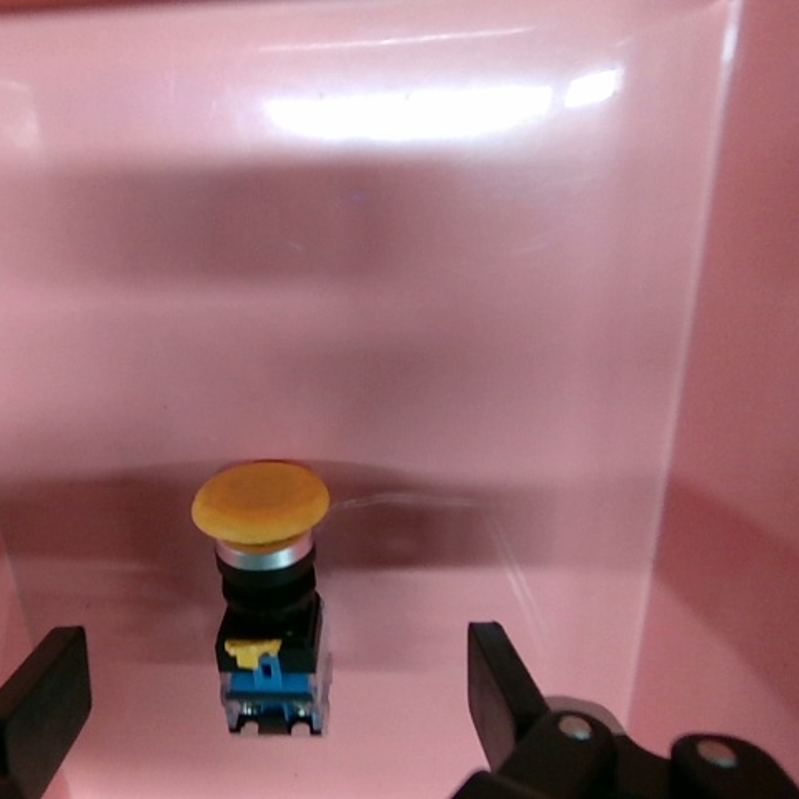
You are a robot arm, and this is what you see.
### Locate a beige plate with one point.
not in frame

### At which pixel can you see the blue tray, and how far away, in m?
not in the image

